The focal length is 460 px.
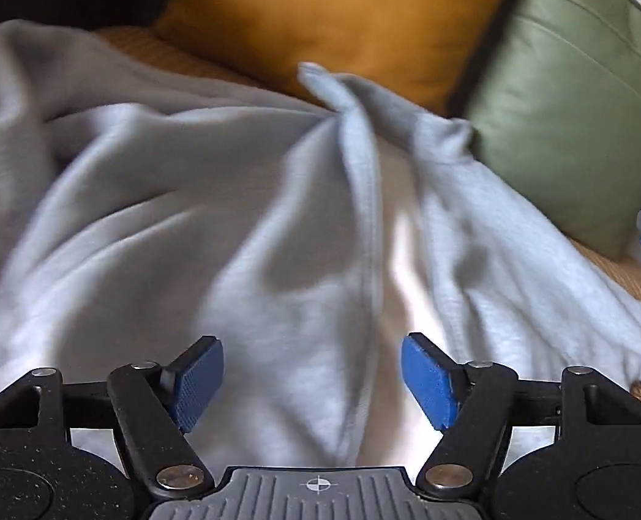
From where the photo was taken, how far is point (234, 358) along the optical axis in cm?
23.0

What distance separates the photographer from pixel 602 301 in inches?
18.60

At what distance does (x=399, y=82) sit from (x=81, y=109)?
41.1 centimetres

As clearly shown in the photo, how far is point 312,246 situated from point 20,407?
10.04 inches

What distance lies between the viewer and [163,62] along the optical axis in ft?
1.67

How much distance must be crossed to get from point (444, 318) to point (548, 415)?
257mm

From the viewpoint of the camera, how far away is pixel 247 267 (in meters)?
0.26

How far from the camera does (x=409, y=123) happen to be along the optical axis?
53.5 centimetres

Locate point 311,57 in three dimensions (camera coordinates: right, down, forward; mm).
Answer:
(-10, -260, 546)

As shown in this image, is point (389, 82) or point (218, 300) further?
point (389, 82)

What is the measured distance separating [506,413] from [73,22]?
613 mm

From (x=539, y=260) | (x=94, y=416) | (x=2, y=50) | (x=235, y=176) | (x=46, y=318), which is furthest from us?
(x=539, y=260)

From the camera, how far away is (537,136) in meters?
0.59

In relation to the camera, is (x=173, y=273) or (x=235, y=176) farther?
(x=235, y=176)

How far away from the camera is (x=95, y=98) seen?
0.926 ft

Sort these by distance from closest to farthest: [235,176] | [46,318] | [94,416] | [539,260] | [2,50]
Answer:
[94,416], [46,318], [2,50], [235,176], [539,260]

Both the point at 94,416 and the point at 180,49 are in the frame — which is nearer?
the point at 94,416

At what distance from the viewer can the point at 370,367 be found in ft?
0.89

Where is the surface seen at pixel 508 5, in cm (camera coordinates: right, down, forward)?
(27.6, -36.4, 54.5)

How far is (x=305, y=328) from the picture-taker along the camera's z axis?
0.26 metres

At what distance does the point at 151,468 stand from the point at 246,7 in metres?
0.58

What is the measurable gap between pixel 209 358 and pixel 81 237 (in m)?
0.13

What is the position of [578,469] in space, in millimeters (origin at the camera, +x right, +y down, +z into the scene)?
(41, 34, 58)
